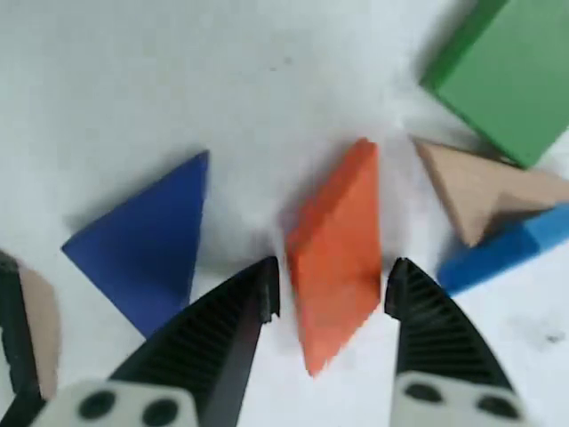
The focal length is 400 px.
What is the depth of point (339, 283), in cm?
13.7
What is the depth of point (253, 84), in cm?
11.5
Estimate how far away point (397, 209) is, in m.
0.140
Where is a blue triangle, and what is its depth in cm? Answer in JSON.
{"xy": [147, 245], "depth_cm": 13.3}
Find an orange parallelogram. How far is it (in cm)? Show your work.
Pixel: (338, 241)
Edge pixels: (287, 259), (381, 256)
Span in the image = √((381 - 287)² + (259 - 256)²) = 94 px
Real span ≈ 3.3 cm
Depth = focal length × real span / span in the image = 400 × 3.3 / 94 = 14.0 cm
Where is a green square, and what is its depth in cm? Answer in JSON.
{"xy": [502, 75], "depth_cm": 10.7}
